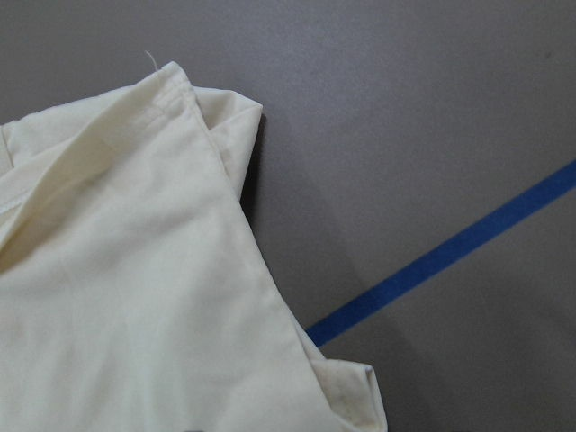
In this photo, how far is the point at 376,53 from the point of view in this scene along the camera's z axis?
8.42 inches

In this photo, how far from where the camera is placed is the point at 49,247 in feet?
0.74

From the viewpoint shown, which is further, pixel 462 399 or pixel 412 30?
pixel 412 30

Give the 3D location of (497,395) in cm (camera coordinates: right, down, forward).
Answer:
(8.6, 7.5, 17.2)

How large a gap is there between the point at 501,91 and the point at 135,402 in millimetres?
223

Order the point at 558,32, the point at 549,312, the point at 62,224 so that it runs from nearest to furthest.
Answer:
the point at 549,312 < the point at 558,32 < the point at 62,224

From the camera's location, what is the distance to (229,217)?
0.19 meters

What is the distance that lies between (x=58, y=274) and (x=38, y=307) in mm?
21

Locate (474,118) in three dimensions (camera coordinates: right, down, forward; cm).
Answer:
(8.8, -4.6, 19.7)

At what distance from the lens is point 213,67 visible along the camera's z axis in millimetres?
232

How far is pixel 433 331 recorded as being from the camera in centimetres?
18.2

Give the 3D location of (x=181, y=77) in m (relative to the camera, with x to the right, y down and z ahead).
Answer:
(-0.056, -0.071, 0.215)

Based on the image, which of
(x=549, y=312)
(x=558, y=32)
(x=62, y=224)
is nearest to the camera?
(x=549, y=312)

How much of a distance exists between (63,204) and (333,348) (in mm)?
163

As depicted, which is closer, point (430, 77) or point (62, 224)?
point (430, 77)

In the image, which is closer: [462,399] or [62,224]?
[462,399]

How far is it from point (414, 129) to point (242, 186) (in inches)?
3.45

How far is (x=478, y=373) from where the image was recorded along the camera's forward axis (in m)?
0.17

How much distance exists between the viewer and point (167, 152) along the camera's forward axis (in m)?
0.21

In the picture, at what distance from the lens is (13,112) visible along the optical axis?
0.26 m

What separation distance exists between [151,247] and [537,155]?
0.19 m

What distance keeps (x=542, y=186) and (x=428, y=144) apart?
0.172 ft

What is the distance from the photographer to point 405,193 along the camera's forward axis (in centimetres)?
19.7
